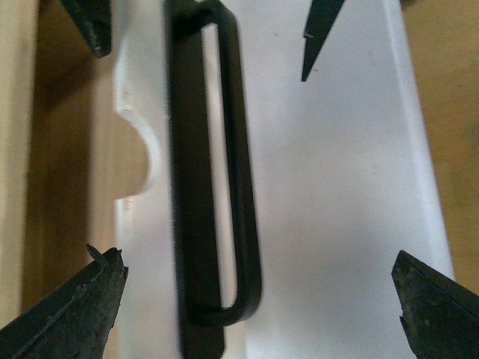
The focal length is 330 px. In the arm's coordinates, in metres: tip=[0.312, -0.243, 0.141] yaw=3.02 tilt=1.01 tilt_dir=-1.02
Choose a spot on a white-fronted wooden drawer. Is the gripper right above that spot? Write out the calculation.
White-fronted wooden drawer: pixel (320, 203)
Spot straight below the gripper: (420, 271)
Offset right in the picture ≈ -0.077 m
Offset up in the picture ≈ 0.061 m
Picture right, in the arm's axes = (cos(yaw), sin(yaw)) = (cos(3.02), sin(3.02)) = (-0.993, 0.121)
Picture up, in the arm's axes = (-sin(yaw), cos(yaw)) = (-0.121, -0.993)
Move = offset right * picture right + offset up * picture up = -0.077 * (-0.993, 0.121) + 0.061 * (-0.121, -0.993) = (0.069, -0.070) m
Target = tip + move = (0.312, -0.243) + (0.069, -0.070) = (0.381, -0.313) m
Length of the move = sqrt(0.069^2 + (-0.070)^2) = 0.098 m
Lined up (within 0.02 m)? 0.098 >= 0.02, so no
